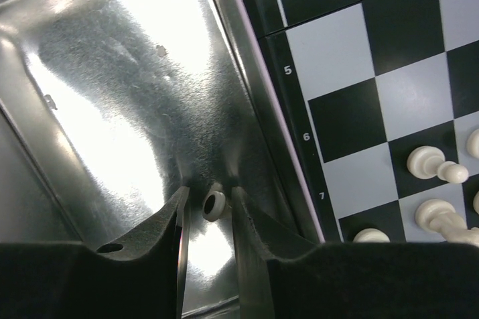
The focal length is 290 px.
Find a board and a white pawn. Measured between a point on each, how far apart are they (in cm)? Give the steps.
Board: at (380, 68), depth: about 12.7 cm
White pawn: at (428, 165), depth: about 13.3 cm
Offset across the image: about 5.0 cm
Depth offset = 13.3 - 12.7 = 0.6 cm
Straight-line distance = sqrt(offset across the image^2 + depth offset^2) = sqrt(5.0^2 + 0.6^2) = 5.0 cm
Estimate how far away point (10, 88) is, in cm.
13.9
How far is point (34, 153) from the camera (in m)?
0.15
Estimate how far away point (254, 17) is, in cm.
12.1
